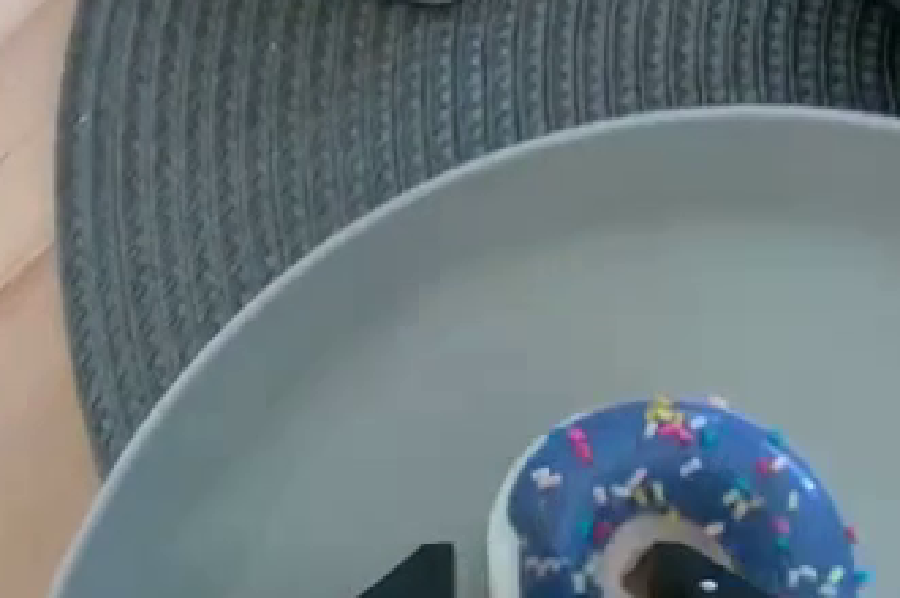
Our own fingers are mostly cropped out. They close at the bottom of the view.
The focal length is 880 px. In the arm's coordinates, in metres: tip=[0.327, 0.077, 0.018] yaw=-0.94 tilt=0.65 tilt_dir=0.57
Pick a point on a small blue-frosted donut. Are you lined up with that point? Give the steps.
Small blue-frosted donut: pixel (577, 512)
Spot straight below the gripper: (529, 587)
Gap right in the picture: about 0.006 m
Gap up in the picture: about 0.008 m
Picture right, in the arm's axes = (cos(yaw), sin(yaw)) = (cos(-0.94), sin(-0.94)) = (0.590, -0.808)
Picture up, in the arm's axes = (-sin(yaw), cos(yaw)) = (0.808, 0.590)
Move = gap right * picture right + gap up * picture up = 0.006 * (0.590, -0.808) + 0.008 * (0.808, 0.590) = (0.010, 0.000) m
Goal = tip + move = (0.327, 0.077) + (0.010, 0.000) = (0.337, 0.077) m
Length of the move = sqrt(0.010^2 + 0.000^2) = 0.010 m
Lined up (within 0.02 m)? 0.010 < 0.02, so yes
